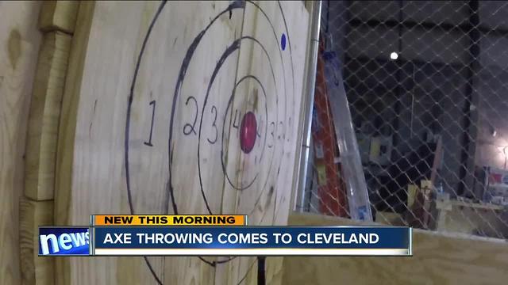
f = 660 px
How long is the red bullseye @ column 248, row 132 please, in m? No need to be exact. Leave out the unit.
0.1
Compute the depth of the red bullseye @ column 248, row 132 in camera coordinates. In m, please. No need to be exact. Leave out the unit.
1.6
